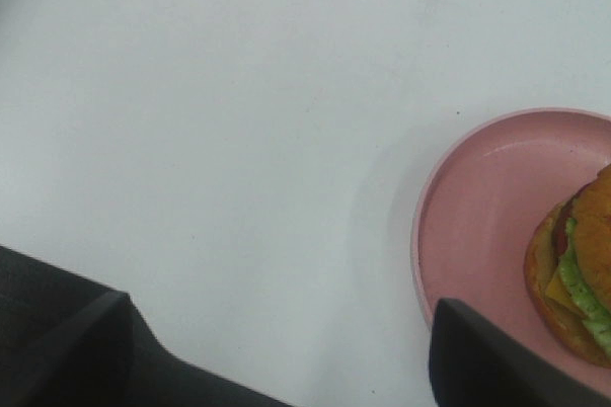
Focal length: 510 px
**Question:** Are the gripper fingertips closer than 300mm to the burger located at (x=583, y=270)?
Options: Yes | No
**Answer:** Yes

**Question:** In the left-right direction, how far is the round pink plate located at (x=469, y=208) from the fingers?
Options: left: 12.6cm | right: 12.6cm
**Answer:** right: 12.6cm

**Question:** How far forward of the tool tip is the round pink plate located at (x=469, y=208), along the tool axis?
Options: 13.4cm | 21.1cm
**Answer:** 21.1cm

